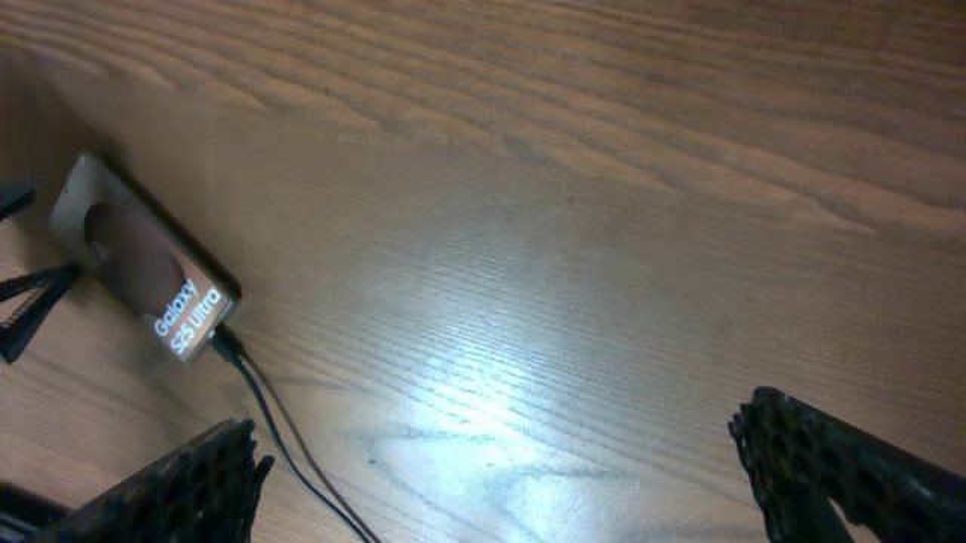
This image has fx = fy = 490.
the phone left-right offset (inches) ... left: 11
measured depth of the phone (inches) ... 14
